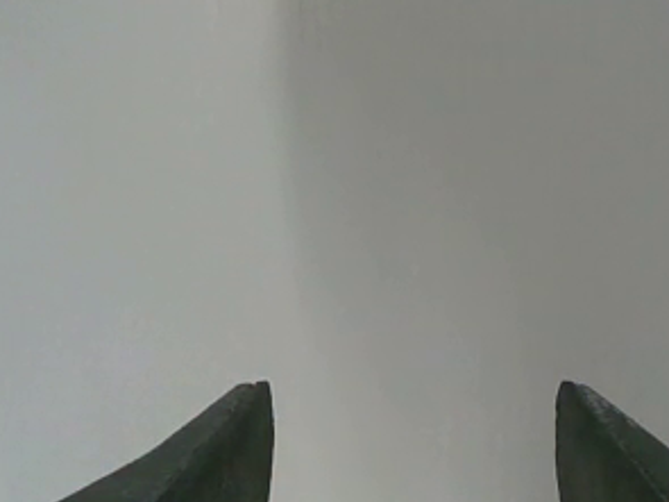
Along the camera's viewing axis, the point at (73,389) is 322 millimeters out.
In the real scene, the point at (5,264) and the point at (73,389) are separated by 50 millimeters, point to point.
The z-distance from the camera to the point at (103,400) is 316 millimeters.
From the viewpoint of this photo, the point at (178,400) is 300 millimeters away.
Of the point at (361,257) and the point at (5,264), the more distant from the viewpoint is the point at (5,264).
